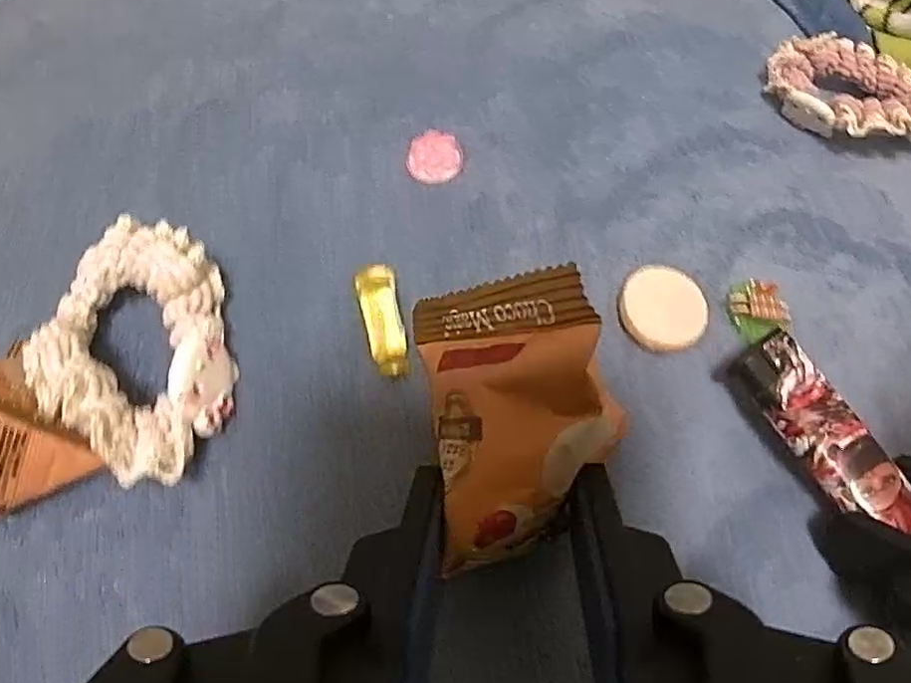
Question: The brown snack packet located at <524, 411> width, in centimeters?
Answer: 3

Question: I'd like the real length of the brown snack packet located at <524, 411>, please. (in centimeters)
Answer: 5

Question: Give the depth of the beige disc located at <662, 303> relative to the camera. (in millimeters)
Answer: 162

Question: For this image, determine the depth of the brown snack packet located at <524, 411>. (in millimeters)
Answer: 106

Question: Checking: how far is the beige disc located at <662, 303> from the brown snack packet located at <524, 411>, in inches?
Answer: 3

